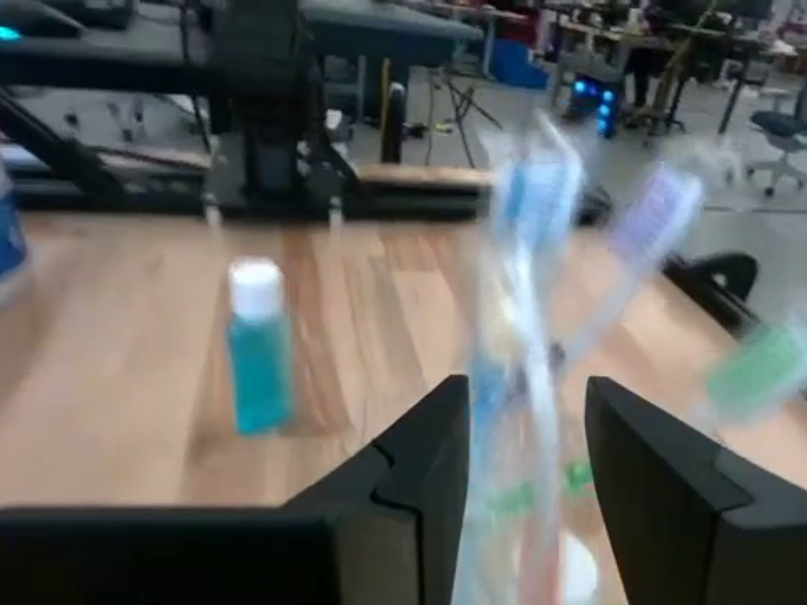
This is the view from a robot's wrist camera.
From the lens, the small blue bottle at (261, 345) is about 10.4 in away.
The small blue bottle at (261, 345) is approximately 1.1 in in width.
